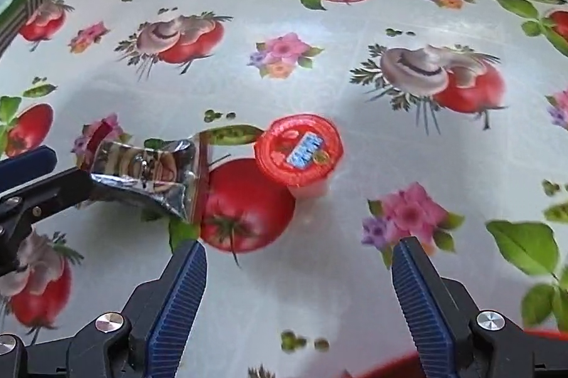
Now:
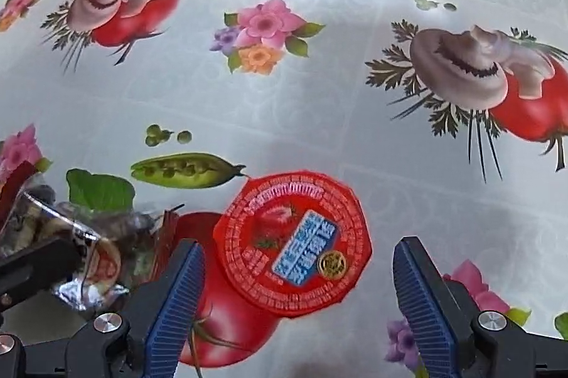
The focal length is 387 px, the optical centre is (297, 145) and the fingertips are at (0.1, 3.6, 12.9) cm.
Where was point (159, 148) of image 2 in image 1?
[213, 123]
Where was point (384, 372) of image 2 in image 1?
[361, 252]
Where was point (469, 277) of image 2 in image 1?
[416, 193]
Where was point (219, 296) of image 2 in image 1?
[251, 206]
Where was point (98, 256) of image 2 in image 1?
[162, 166]
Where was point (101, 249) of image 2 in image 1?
[164, 161]
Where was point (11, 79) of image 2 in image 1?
[93, 85]
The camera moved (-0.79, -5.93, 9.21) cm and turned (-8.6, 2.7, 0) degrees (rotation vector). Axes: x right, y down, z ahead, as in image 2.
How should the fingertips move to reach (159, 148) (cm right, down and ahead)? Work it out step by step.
In image 1: (213, 123)
Lens distortion: small
Without the rotation = (213, 123) rotated by (8.6, -2.7, 0) degrees = (192, 63)
Shift in y = 63 − 148 = -85 px
Pixels from centre = 63 − 145 = -82 px
Depth = (focal length × move down − pixels from centre × move ahead) ÷ shift = (387 × (-5.93) − (-82) × 9.21) ÷ (-85) = (-2294.91 − (-755.22)) ÷ (-85) = -1539.69 ÷ (-85) = 18.1 cm
Right of the camera ≈ -6.7 cm
Down from the camera ≈ 0.2 cm
From the fingertips = (right, down, depth) − fingertips = (-6.7, 0.2, 18.1) − (0.1, 3.6, 12.9) = (-6.8, -3.4, 5.2) cm
Is that point where the fingertips would close? no
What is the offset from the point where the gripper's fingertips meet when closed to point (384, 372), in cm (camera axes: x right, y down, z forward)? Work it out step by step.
In image 1: (361, 252)
Lens distortion: too large to triangulate
Depth ≈ 12.8 cm
Right of the camera ≈ 3.4 cm
Down from the camera ≈ 8.8 cm
From the fingertips = (right, down, depth) − fingertips = (3.4, 8.8, 12.8) − (0.1, 3.6, 12.9) = (3.3, 5.2, -0.1) cm
Is that point where the fingertips would close? no
